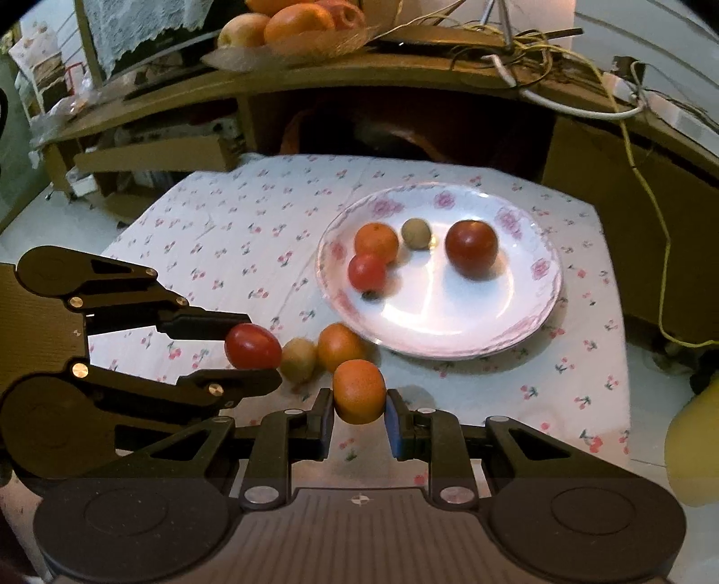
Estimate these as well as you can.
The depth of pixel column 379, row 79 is 11.8 in.
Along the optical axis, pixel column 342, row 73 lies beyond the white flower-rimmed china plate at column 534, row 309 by 3.9 in.
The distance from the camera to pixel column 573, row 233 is 11.0 in.
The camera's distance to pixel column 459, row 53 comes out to 12.5 in.
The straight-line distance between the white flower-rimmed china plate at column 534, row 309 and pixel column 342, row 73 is 12.6 in.
